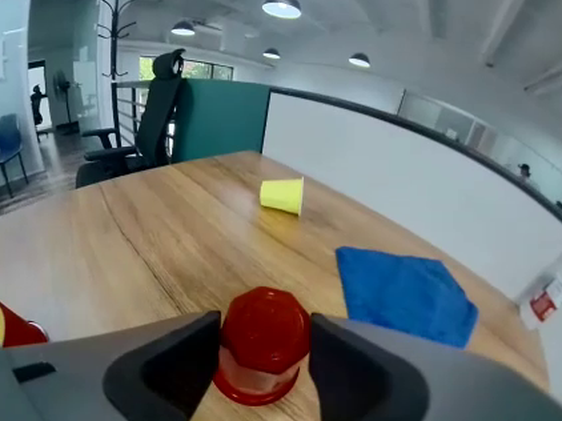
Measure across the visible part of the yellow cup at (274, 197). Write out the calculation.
True size ≈ 7.6 cm
Opposite edges: (260, 197), (301, 197)
Size in pixels = 301 - 260 = 41 px
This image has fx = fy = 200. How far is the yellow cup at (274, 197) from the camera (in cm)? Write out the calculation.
Depth = focal length × true size / size in pixels = 200 × 7.6 / 41 = 37.1 cm
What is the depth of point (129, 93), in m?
1.798
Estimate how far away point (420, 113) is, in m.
3.766
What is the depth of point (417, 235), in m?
0.411
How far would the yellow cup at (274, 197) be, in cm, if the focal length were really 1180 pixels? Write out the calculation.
Depth = focal length × true size / size in pixels = 1180 × 7.6 / 41 = 218.7 cm
